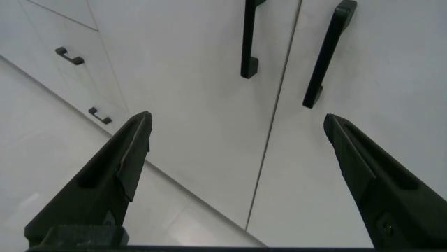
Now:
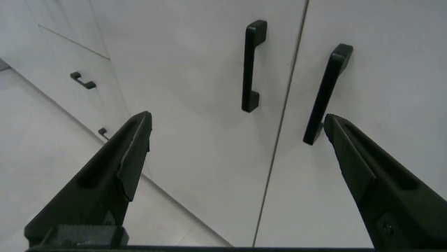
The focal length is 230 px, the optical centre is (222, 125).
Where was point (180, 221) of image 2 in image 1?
[176, 198]
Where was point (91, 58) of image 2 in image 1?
[78, 31]
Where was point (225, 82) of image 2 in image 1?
[224, 49]
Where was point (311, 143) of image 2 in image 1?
[310, 107]
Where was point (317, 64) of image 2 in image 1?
[319, 23]
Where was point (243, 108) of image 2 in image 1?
[242, 75]
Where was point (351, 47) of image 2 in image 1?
[355, 2]
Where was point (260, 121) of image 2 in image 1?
[258, 88]
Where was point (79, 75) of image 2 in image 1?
[66, 51]
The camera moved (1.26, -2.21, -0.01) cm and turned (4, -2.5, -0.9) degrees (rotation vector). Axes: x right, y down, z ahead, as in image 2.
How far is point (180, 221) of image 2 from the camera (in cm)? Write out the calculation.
In image 1: (176, 198)
Lens distortion: small
With the camera's turn undone = (176, 198) rotated by (-4, 2.5, 0.9) degrees = (184, 215)
Disparity in y = 215 - 221 = -6 px, too small to triangulate
Depth by eye: about 77.7 cm
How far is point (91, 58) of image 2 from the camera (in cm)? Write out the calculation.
In image 1: (78, 31)
Lens distortion: small
With the camera's turn undone = (78, 31) rotated by (-4, 2.5, 0.9) degrees = (96, 49)
Disparity in y = 49 - 58 = -9 px, too small to triangulate
Depth by eye: about 55.4 cm
